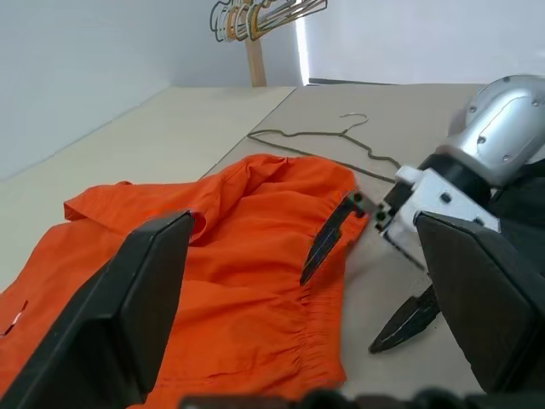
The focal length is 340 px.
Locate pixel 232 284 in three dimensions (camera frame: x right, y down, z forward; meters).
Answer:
(-0.036, 0.072, 0.309)

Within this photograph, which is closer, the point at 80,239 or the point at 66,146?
the point at 80,239

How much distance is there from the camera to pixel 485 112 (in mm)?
211

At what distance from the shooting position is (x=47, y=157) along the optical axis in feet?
2.162

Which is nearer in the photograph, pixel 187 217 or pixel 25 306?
pixel 187 217

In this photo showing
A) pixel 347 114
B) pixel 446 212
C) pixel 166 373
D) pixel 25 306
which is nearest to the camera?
pixel 446 212

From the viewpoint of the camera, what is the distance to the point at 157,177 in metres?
0.535

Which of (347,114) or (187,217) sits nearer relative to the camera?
(187,217)

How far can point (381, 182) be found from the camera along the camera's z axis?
0.423 m

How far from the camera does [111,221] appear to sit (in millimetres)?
383

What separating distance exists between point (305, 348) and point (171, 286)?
192 millimetres

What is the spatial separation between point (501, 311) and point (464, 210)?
14.1 centimetres

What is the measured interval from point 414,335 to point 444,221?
17.0cm

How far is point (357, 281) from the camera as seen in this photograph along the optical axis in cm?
29.8

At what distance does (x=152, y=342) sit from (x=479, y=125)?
0.736 feet

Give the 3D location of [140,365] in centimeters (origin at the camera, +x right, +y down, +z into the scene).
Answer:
(-2.7, 3.2, 6.7)

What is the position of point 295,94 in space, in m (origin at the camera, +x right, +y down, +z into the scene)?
(0.053, -0.250, 0.744)

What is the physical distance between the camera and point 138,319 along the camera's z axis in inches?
2.56

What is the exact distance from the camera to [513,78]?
0.212 metres

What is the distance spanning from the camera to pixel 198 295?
0.953 ft

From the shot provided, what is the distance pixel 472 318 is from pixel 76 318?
0.272 feet

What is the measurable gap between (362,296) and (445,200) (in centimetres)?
12.4

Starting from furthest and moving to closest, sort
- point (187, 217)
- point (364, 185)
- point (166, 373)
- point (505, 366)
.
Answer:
point (364, 185), point (166, 373), point (187, 217), point (505, 366)
